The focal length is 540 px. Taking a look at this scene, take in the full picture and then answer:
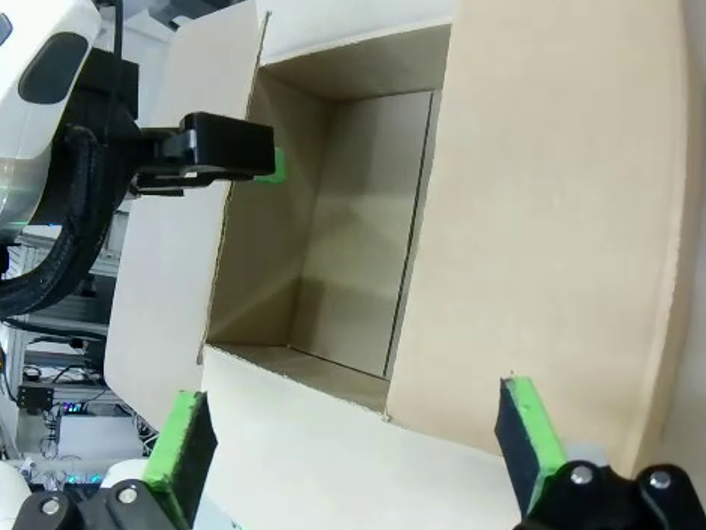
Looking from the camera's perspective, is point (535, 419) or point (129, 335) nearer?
point (535, 419)

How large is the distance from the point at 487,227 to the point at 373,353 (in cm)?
22.2

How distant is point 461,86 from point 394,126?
20.9 centimetres

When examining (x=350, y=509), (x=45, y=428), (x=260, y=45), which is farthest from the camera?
(x=45, y=428)

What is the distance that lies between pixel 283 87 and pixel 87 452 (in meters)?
2.081

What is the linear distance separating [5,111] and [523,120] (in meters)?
0.226

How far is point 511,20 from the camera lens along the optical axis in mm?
248

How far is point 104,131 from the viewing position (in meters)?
0.234

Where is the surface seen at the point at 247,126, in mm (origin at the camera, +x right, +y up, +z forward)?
(-56, 74, 281)

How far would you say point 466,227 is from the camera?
0.837 ft

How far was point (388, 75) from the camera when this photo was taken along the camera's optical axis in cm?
42.7

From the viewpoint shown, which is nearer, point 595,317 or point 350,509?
point 595,317

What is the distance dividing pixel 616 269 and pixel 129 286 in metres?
0.714

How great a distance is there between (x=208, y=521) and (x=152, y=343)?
269 millimetres

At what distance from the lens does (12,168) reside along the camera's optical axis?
0.629ft

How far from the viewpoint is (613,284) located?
225 millimetres

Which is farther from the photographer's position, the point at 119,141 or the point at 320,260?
the point at 320,260

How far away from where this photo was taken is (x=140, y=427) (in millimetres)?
2172

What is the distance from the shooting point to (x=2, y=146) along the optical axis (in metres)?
0.179

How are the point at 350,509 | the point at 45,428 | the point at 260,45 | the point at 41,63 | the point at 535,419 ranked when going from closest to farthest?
the point at 535,419, the point at 41,63, the point at 350,509, the point at 260,45, the point at 45,428

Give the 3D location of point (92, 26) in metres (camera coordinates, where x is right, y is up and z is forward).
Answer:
(-0.101, 0.092, 0.180)

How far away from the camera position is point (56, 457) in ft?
6.255

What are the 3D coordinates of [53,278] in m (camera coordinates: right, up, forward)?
(-0.137, -0.007, 0.224)
